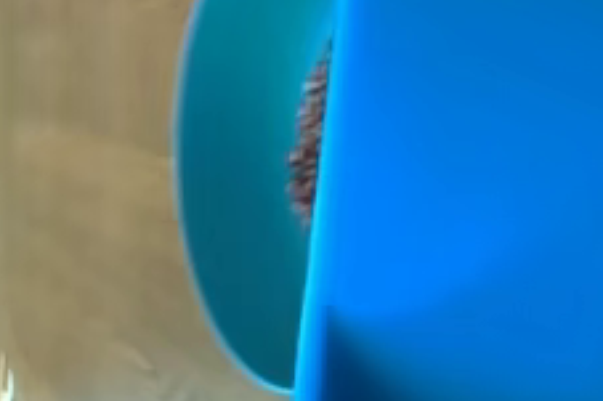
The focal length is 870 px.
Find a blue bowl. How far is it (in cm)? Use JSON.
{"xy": [261, 22], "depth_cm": 34.4}
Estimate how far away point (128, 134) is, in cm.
69.0
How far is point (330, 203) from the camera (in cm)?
9.6
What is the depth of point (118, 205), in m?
0.722
